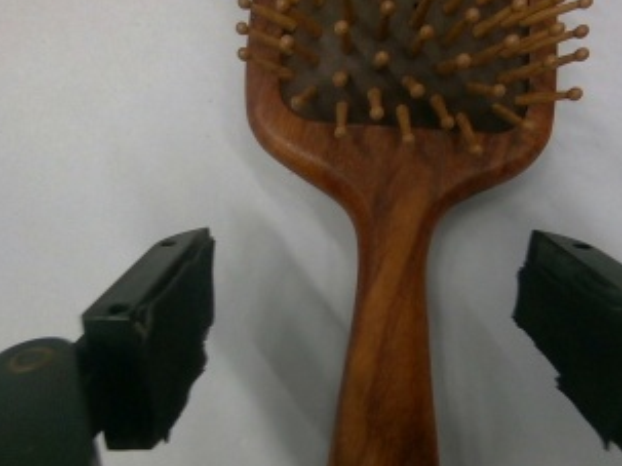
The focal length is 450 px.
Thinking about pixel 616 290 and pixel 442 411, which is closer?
pixel 616 290

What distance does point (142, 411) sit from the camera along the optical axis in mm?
66

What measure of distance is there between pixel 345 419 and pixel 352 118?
2.92 inches

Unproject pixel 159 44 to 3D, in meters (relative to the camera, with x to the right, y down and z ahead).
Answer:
(-0.045, -0.056, 0.132)

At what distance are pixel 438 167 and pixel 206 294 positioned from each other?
65mm

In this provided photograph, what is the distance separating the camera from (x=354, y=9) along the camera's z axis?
0.330 feet

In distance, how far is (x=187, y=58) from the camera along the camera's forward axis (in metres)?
0.131

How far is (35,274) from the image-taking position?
0.124 metres

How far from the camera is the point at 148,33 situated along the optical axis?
0.434 feet

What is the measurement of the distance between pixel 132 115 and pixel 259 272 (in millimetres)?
58

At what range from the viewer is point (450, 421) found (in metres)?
0.121

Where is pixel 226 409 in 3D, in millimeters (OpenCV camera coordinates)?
(-23, 48, 120)

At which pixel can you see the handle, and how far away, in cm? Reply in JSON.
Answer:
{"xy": [391, 327], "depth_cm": 10.7}

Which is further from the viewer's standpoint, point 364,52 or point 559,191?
point 559,191

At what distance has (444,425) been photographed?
0.396 feet

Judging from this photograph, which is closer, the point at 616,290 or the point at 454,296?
the point at 616,290

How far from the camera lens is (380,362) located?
10.6 centimetres

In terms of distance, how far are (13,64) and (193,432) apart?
4.59 inches
